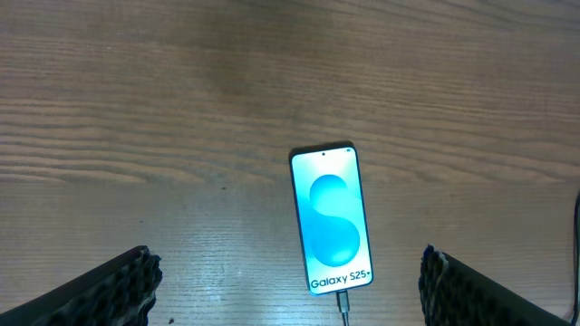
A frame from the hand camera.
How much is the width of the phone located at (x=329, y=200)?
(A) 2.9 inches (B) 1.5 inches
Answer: (A) 2.9 inches
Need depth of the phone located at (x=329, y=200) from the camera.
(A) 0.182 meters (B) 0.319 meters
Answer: (B) 0.319 meters
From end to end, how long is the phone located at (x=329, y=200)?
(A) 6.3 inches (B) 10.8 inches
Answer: (A) 6.3 inches
